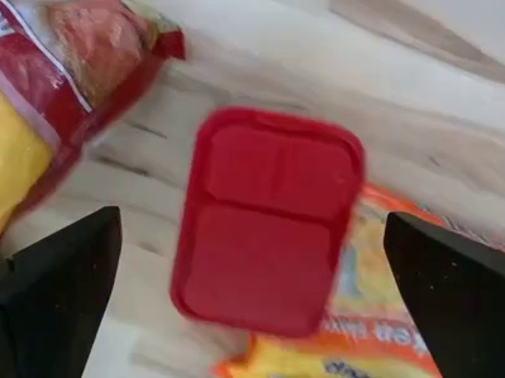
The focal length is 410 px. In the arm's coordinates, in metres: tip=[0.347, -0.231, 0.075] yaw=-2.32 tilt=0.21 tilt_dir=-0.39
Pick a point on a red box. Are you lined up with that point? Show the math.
Red box: pixel (265, 221)
Where the gripper would land: (257, 220)
Gap right in the picture ≈ 0.002 m
Gap up in the picture ≈ -0.001 m
Picture right, in the arm's axes = (cos(yaw), sin(yaw)) = (cos(-2.32), sin(-2.32)) = (-0.681, -0.732)
Picture up, in the arm's axes = (-sin(yaw), cos(yaw)) = (0.732, -0.681)
Move = gap right × picture right + gap up × picture up = 0.002 × (-0.681, -0.732) + (-0.001) × (0.732, -0.681) = (-0.002, -0.001) m
Target = tip + move = (0.347, -0.231) + (-0.002, -0.001) = (0.345, -0.232) m
Length of the move = √((-0.002)² + (-0.001)²) = 0.002 m
Lined up (within 0.02 m)? 0.002 < 0.02, so yes
